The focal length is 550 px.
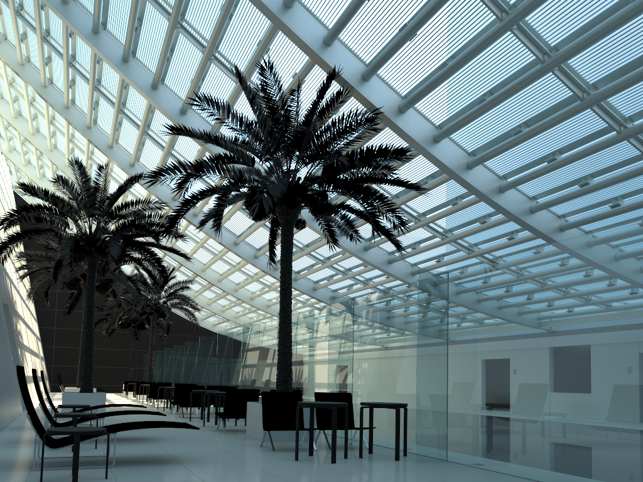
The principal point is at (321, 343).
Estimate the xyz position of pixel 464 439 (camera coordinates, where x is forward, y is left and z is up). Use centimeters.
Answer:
(725, -189, -128)

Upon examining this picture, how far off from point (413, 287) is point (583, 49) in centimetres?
428

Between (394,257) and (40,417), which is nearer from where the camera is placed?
(40,417)

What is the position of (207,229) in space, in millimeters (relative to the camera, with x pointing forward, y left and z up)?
(21603, 4497, 4479)

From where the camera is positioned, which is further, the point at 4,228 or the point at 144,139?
the point at 144,139

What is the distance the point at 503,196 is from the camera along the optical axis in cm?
1202

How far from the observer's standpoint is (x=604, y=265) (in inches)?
215

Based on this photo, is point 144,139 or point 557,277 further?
point 144,139

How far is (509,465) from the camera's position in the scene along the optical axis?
649 centimetres

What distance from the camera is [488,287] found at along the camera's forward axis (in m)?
6.98

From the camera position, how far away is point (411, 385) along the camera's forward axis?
27.7 ft

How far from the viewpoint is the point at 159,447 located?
326 inches

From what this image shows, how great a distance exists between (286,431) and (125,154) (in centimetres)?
1539

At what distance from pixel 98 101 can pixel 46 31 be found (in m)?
2.40

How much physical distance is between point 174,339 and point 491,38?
3368 centimetres

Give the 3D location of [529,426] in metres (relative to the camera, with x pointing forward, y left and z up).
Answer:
(6.25, -2.37, -0.95)

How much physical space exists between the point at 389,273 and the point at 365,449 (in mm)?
10171

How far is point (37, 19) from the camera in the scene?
15.8 metres

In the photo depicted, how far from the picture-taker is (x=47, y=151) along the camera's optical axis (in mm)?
24924

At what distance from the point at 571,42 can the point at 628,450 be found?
22.0ft

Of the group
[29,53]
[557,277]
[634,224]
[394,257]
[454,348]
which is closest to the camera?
[634,224]

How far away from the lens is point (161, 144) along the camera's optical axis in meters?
18.1

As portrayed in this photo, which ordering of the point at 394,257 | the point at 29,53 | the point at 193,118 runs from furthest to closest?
the point at 29,53 > the point at 394,257 > the point at 193,118
